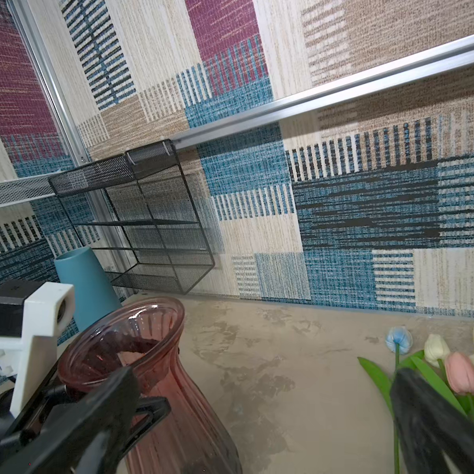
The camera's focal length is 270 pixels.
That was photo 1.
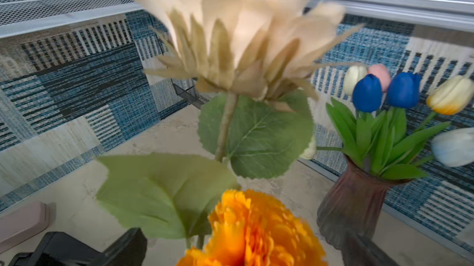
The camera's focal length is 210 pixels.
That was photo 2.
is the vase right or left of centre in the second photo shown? right
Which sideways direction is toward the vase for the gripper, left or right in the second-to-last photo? left
